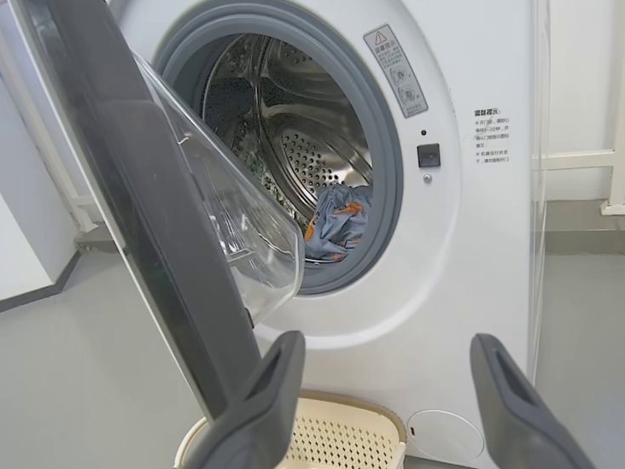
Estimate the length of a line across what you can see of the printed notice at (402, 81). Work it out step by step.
True span: about 7.9 cm
Edges: (376, 30), (419, 113)
Apparent span = sqrt((419 - 376)^2 + (113 - 30)^2) = 93 px
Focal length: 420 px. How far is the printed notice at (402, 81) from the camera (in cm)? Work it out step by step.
Distance = focal length * true span / apparent span = 420 * 7.9 / 93 = 35.7 cm
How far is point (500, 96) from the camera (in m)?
0.34
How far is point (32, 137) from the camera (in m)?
1.53
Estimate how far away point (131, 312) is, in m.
1.27
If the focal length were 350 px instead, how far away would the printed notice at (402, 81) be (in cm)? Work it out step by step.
Distance = focal length * true span / apparent span = 350 * 7.9 / 93 = 29.7 cm
